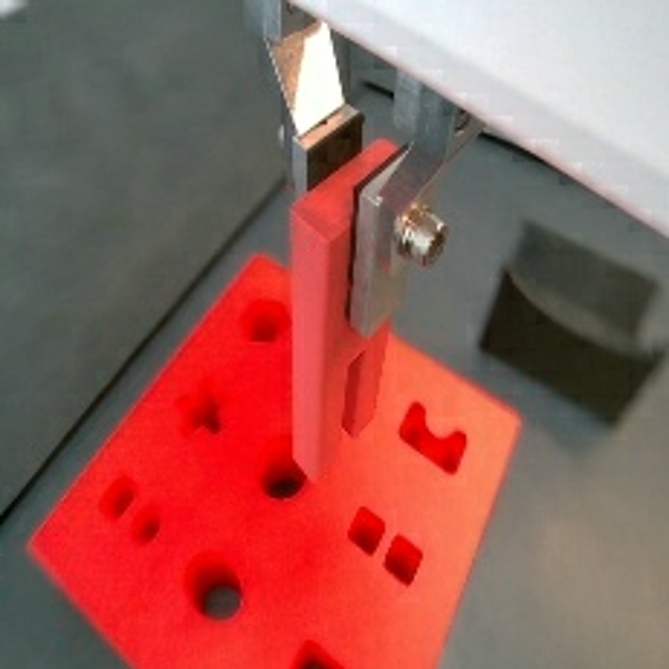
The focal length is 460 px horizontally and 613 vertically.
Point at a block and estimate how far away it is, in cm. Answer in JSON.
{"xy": [256, 598], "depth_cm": 25.8}
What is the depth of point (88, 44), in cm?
37.1
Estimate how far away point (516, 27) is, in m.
0.063
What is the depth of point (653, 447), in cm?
35.5
